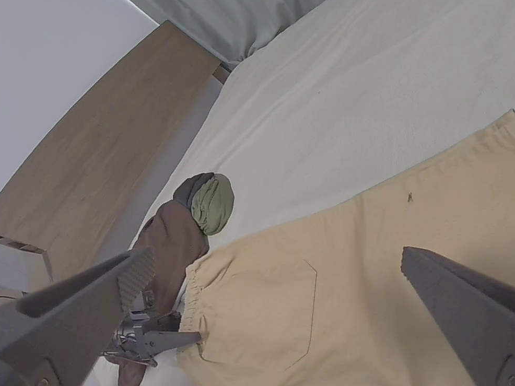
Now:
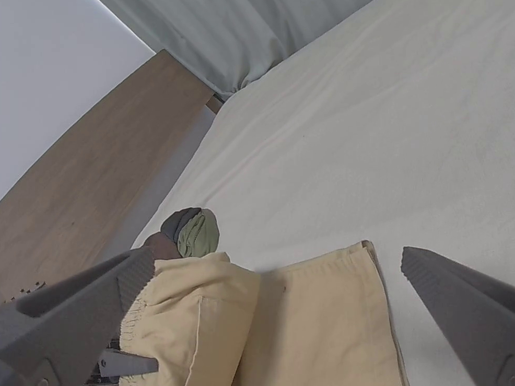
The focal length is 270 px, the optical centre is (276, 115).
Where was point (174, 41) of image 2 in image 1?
[177, 11]
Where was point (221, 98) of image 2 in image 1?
[228, 67]
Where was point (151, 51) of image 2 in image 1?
[154, 23]
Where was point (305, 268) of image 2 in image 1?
[331, 217]
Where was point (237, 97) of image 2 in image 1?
[245, 65]
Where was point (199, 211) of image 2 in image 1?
[212, 176]
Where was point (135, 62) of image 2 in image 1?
[138, 35]
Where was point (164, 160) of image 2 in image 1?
[173, 130]
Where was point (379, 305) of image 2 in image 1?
hidden
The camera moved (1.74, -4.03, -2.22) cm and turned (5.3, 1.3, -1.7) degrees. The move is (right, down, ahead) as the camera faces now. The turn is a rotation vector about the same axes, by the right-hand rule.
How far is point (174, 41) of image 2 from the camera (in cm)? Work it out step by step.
Same point in image 1: (177, 11)
Lens distortion: too large to triangulate
Depth by eye ~ 141.0 cm
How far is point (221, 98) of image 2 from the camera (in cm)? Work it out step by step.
Same point in image 1: (228, 67)
Lens distortion: small
Corrected for the turn = (228, 67) rotated by (-5.3, -1.3, 1.7) degrees = (223, 91)
Disparity in y = 91 - 98 = -7 px, too small to triangulate
Depth by eye ~ 155.5 cm
